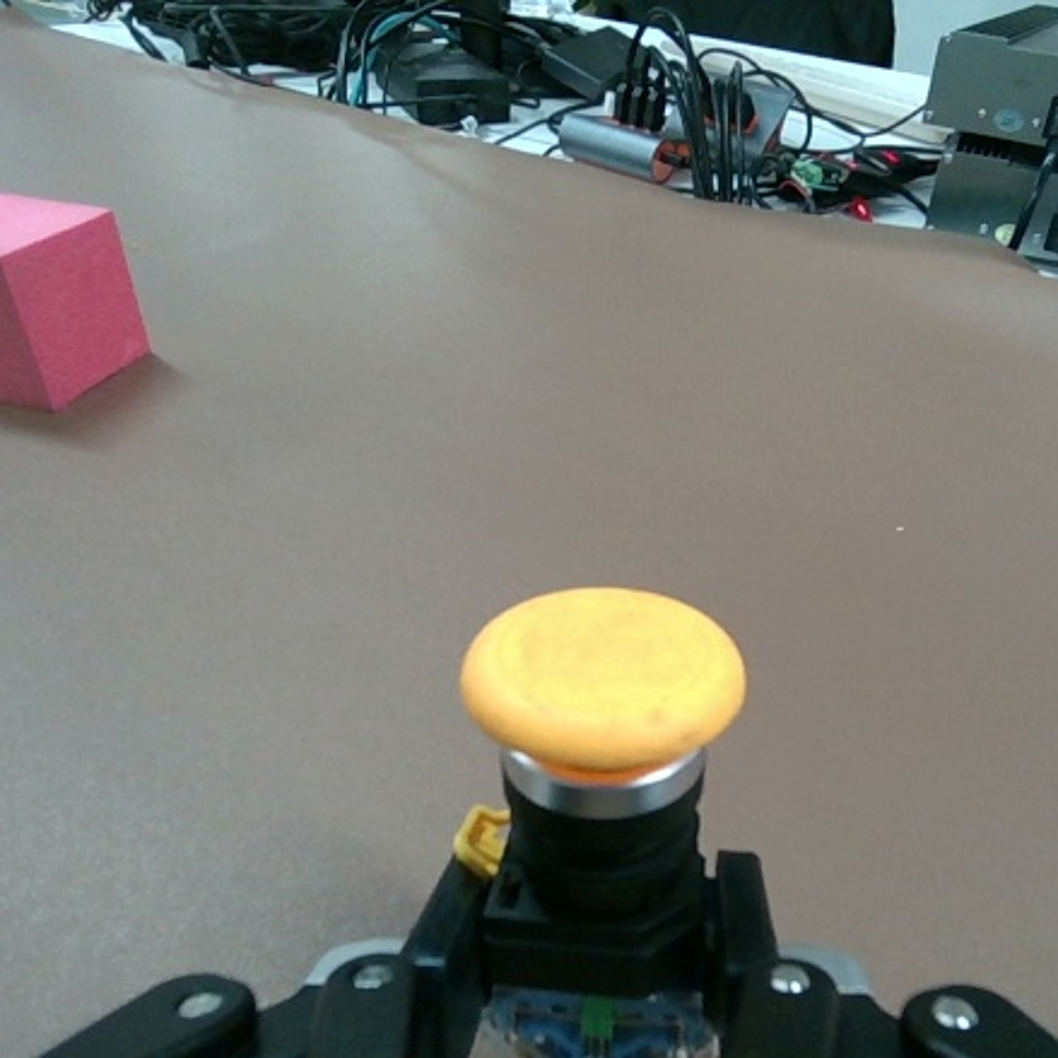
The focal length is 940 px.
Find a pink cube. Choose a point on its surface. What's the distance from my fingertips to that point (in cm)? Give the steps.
Where the fingertips would meet: at (604, 941), depth ~ 16.4 cm
Pink cube: at (10, 295), depth ~ 32.3 cm
Ahead = object depth - fingertip depth = 32.3 - 16.4 = 15.9 cm
Right of the fingertips ~ -21.8 cm
Down from the fingertips ~ -16.5 cm
Total distance = sqrt(ahead**2 + right**2 + down**2) = sqrt(15.9**2 + (-21.8)**2 + (-16.5)**2) = 31.6 cm
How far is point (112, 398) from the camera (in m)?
0.36
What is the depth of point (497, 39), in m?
0.88
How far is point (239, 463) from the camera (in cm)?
33.4
